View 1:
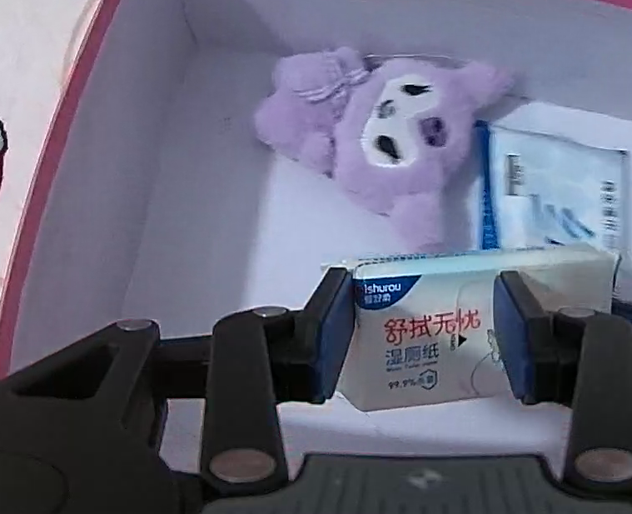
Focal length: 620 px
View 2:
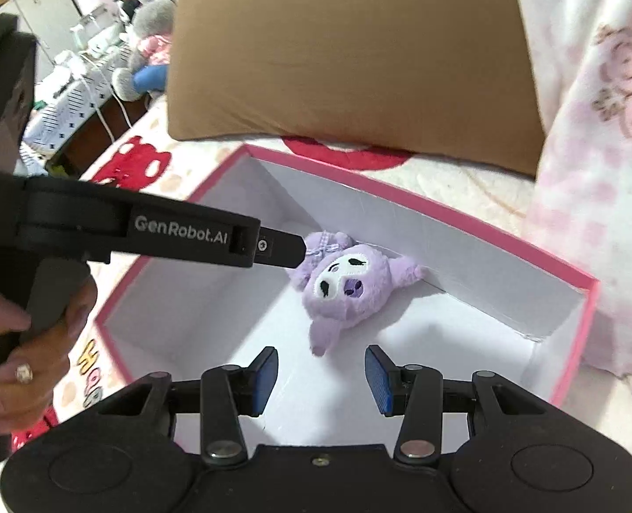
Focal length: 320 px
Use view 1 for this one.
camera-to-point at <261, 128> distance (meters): 0.281
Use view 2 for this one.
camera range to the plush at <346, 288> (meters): 0.248
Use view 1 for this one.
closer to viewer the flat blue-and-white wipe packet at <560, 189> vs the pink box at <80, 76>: pink box
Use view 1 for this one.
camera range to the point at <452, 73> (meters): 0.276
